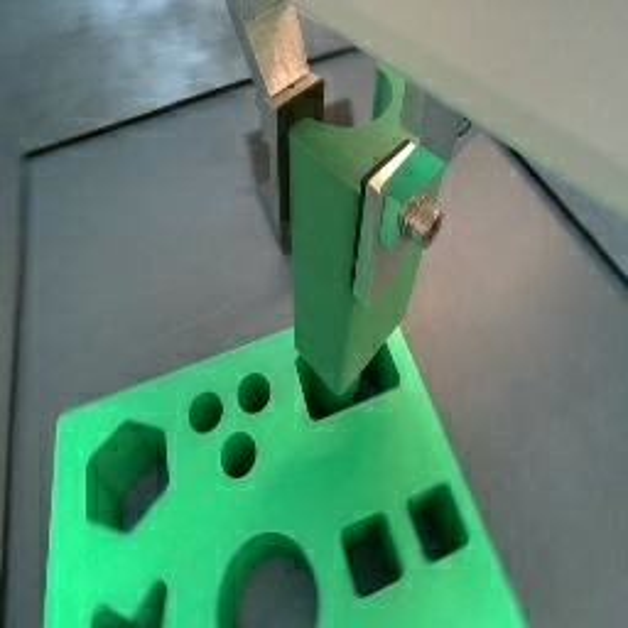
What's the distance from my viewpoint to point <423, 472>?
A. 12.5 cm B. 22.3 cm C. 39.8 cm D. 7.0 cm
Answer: B
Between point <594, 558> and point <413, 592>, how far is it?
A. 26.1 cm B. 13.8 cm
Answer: B
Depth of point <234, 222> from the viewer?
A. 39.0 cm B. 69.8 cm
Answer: A
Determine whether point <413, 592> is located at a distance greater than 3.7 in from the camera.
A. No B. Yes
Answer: B
